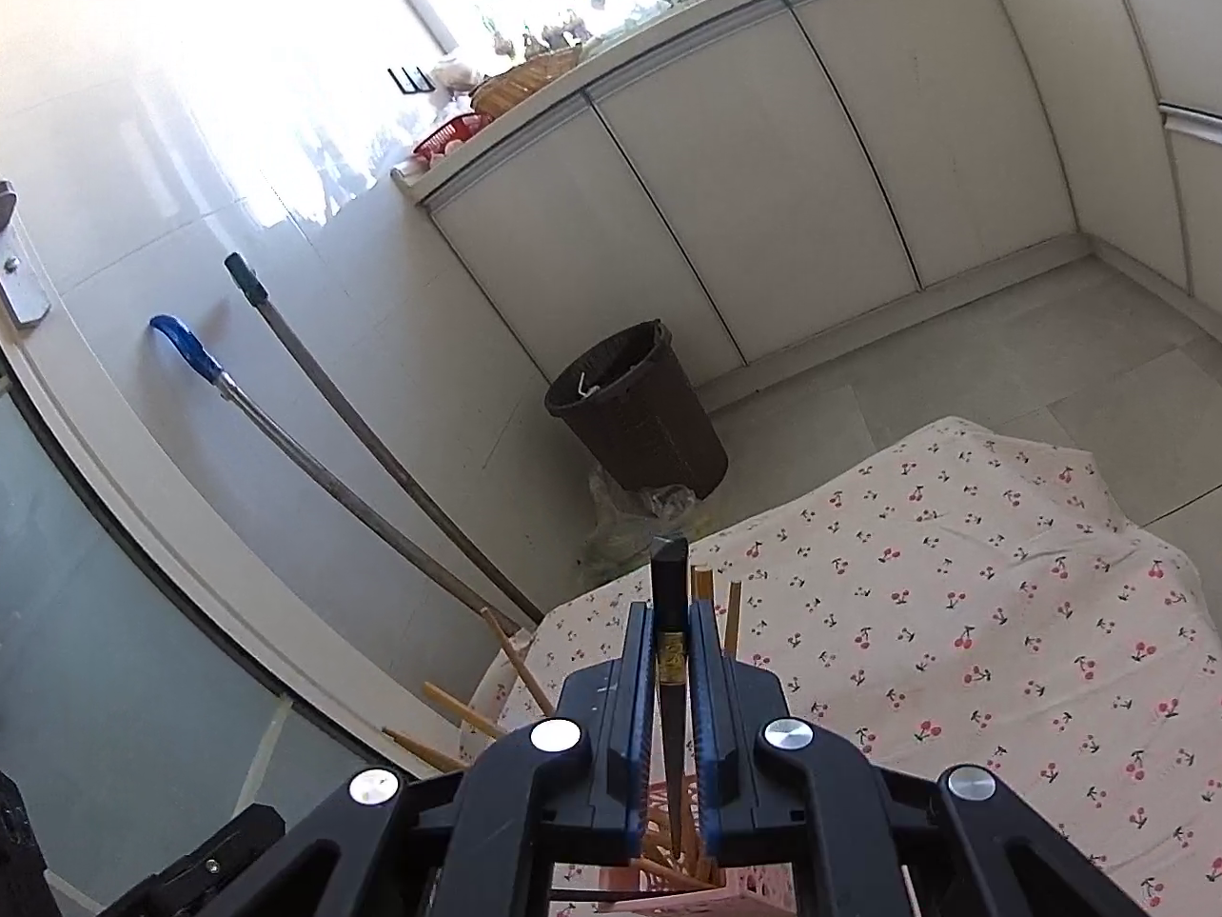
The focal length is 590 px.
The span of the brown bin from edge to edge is 21.1 cm.
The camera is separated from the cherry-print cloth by 36.5 cm.
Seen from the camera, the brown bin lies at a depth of 94.0 cm.
